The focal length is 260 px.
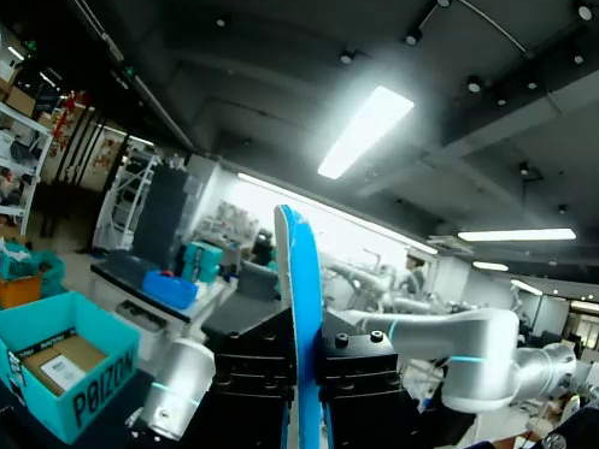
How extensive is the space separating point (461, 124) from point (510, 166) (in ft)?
3.471

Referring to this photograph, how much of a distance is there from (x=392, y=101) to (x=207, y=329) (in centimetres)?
189.1

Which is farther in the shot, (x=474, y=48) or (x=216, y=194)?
(x=216, y=194)

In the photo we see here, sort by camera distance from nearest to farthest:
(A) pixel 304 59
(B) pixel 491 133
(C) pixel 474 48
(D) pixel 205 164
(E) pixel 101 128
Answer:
1. (C) pixel 474 48
2. (B) pixel 491 133
3. (A) pixel 304 59
4. (E) pixel 101 128
5. (D) pixel 205 164

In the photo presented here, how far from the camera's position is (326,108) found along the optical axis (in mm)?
2647

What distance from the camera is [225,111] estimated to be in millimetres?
3454

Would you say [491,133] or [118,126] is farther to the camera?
[118,126]

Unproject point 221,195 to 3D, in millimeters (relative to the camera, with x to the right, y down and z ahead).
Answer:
(-1459, -535, 4579)

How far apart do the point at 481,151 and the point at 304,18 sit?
227.0cm

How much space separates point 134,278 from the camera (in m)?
1.308

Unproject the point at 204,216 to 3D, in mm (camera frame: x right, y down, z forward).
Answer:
(-1739, -150, 4438)

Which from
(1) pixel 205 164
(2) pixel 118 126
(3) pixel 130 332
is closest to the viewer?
(3) pixel 130 332

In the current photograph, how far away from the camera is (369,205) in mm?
4462

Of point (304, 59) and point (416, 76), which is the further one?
point (304, 59)

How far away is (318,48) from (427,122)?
50.90 inches

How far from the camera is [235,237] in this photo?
4.266 metres

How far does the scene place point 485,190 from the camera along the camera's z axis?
2.803 meters

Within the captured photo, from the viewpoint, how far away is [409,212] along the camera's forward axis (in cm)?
453.0

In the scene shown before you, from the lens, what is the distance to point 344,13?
1398mm

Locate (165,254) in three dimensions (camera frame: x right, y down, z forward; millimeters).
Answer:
(-932, 212, 1597)

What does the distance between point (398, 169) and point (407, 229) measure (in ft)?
6.159

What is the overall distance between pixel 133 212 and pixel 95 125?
57.60 inches

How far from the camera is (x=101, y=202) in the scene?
2.977m
